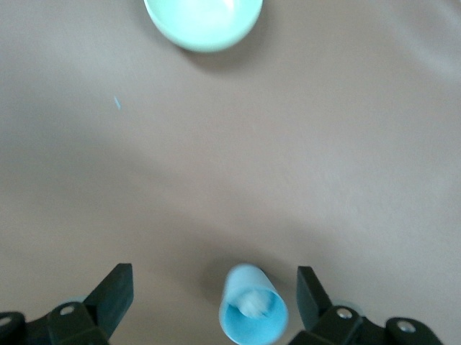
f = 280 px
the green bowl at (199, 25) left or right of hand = Left.
